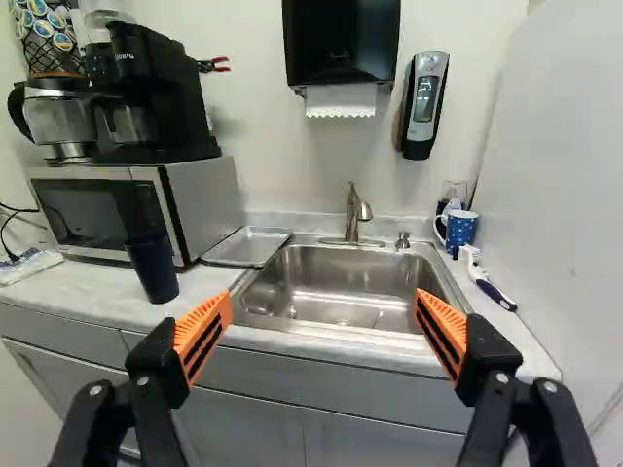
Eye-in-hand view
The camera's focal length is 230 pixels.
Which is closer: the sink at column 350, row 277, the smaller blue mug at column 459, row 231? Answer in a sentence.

Checking the sink at column 350, row 277 against the smaller blue mug at column 459, row 231, the one with less depth is the smaller blue mug.

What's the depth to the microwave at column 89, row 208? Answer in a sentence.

The depth at the microwave at column 89, row 208 is 67.7 centimetres.

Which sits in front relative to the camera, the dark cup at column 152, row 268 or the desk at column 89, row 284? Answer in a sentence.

Comparing the dark cup at column 152, row 268 with the desk at column 89, row 284, the nearer to the camera is the dark cup.

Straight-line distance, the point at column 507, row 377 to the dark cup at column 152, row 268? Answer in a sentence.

The distance from the point at column 507, row 377 to the dark cup at column 152, row 268 is 65.5 centimetres.

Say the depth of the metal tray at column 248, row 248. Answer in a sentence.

From the lens, the metal tray at column 248, row 248 is about 88.0 centimetres away.

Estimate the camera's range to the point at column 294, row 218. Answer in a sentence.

The range from the camera to the point at column 294, row 218 is 102.1 centimetres.

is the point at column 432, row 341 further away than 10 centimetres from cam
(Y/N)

Y

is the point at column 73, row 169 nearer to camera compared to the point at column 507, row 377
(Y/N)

N

